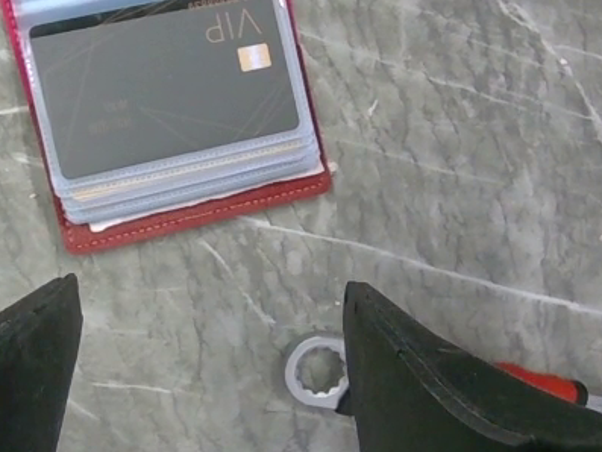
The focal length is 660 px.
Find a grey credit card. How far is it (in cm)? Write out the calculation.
Position in the image: (166, 85)
Edge pixels: (45, 105), (285, 51)
Span in pixels = √((285 − 45)² + (105 − 51)²) = 246 px
Real span ≈ 8.6 cm
Depth = focal length × real span / span in pixels = 660 × 8.6 / 246 = 23.1 cm
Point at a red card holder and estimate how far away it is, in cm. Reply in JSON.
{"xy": [85, 241], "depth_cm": 24.3}
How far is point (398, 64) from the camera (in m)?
0.263
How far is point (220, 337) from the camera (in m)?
0.267
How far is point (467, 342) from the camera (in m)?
0.285
